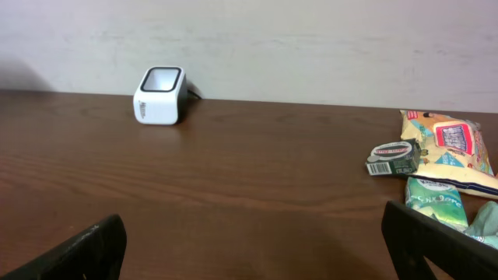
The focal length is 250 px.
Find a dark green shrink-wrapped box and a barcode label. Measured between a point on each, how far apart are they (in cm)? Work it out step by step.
Dark green shrink-wrapped box: at (393, 159), depth ≈ 34.6 cm
Barcode label: at (377, 168), depth ≈ 36.3 cm
Difference across the image ≈ 2.0 cm
Depth difference = 36.3 − 34.6 = 1.7 cm
Total distance = √(difference across the image² + depth difference²) = √(2.0² + 1.7²) = 2.6 cm
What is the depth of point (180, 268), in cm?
25.4
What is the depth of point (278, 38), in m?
0.524
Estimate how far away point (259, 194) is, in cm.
34.3
